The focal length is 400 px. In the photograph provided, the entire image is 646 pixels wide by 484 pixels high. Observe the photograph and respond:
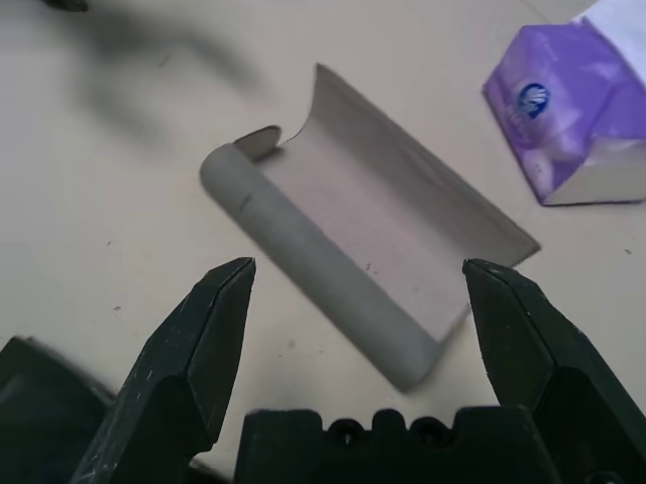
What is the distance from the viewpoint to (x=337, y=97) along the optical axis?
0.22m

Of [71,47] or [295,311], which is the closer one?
[295,311]

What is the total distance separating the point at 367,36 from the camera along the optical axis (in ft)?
1.12

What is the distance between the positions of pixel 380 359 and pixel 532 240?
0.306 ft

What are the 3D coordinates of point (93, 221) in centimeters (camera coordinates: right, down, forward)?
(-11.4, -1.0, 20.4)

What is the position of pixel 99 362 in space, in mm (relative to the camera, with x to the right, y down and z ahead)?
(-93, 52, 171)

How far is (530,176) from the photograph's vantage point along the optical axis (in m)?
0.28

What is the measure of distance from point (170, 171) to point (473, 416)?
21.0 cm

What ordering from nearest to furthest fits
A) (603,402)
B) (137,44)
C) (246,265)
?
(603,402) < (246,265) < (137,44)

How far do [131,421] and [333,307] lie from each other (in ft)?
0.44

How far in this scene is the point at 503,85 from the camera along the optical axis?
30.3 cm

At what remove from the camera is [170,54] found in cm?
27.8

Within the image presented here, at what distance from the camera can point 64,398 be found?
5.91 inches

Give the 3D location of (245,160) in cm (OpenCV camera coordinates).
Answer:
(-3.7, -4.3, 21.0)

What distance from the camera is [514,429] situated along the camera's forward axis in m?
0.06

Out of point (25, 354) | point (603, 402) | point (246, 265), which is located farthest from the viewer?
point (25, 354)

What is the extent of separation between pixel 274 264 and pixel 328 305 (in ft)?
0.12

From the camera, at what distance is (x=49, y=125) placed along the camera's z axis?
22.7cm

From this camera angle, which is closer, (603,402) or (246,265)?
(603,402)

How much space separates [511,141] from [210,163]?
0.23 metres

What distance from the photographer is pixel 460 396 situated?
199 mm

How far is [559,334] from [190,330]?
0.08 m

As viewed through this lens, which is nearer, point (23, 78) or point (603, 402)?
point (603, 402)
